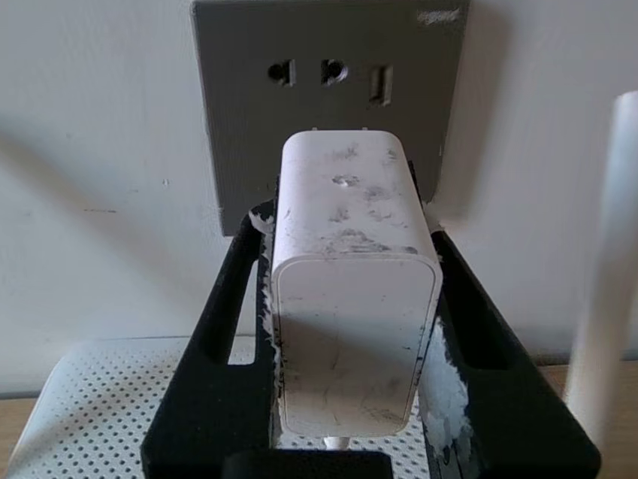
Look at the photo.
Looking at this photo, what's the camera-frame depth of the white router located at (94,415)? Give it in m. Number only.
0.206
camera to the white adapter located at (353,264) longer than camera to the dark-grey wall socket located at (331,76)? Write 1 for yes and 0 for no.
0
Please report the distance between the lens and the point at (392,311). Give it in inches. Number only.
3.6
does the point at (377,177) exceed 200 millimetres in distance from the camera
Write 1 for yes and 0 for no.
0
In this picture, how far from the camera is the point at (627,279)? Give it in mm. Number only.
151
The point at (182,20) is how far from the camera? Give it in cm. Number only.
15.6
